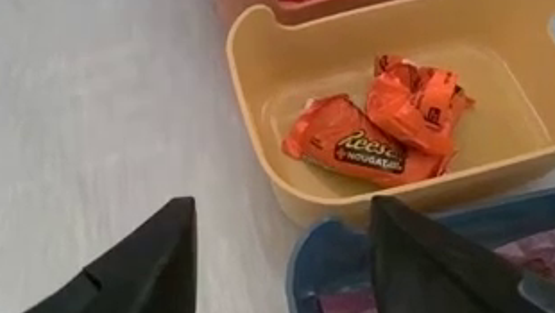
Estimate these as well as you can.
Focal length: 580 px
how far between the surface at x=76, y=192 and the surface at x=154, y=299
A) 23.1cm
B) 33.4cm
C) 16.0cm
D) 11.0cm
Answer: A
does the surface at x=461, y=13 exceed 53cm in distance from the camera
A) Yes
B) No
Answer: B
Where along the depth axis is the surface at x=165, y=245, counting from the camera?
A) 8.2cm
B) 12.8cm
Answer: A
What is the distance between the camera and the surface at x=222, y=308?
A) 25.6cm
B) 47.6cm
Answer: A
